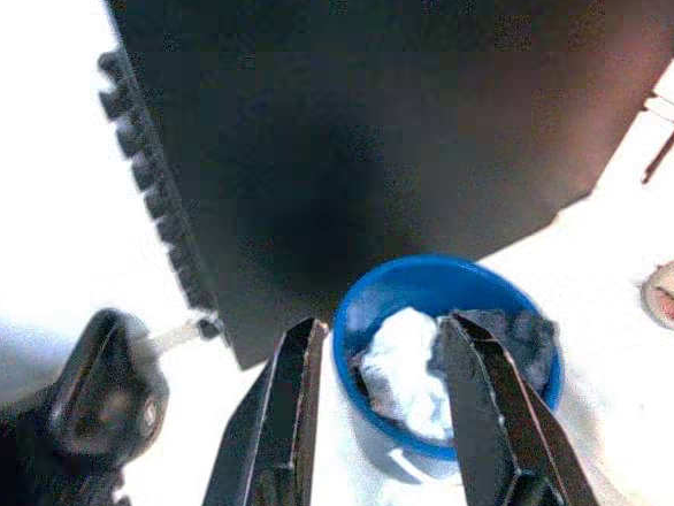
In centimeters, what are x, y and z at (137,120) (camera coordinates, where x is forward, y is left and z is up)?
(49.5, 21.0, 14.0)

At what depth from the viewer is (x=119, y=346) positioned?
2.389 ft

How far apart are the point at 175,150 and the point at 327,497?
578 millimetres

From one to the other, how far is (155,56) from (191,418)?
2.065 feet

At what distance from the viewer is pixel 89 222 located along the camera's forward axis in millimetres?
684

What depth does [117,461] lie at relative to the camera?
746 mm

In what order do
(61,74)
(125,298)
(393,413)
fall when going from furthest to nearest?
(125,298), (393,413), (61,74)

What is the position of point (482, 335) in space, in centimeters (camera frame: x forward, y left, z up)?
(9.8, -3.1, -1.7)

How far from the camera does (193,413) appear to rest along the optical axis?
840 millimetres

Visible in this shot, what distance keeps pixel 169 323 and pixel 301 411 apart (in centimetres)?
88.5

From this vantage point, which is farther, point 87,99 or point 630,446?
point 630,446

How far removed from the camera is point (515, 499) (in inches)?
2.74

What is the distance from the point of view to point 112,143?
2.016ft

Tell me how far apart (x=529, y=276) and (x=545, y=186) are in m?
0.200

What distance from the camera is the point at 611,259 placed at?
1041mm

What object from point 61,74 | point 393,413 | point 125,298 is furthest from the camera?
point 125,298

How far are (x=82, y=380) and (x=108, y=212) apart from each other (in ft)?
0.789

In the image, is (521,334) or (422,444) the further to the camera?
(521,334)

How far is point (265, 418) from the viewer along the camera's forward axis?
0.247 feet

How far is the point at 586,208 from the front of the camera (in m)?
1.149

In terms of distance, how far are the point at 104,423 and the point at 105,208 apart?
319mm

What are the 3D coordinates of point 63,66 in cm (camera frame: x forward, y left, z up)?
(52.7, 30.6, 20.9)
